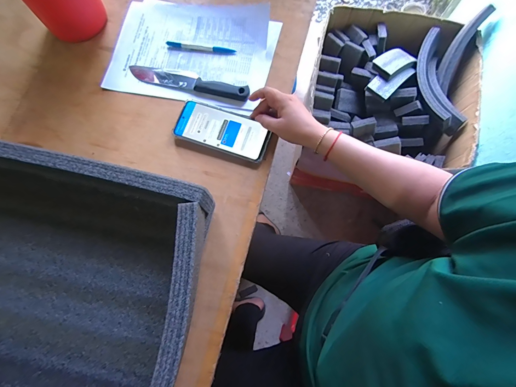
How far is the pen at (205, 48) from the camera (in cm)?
53.8
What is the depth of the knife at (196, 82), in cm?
51.5
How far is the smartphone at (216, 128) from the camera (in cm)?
48.7
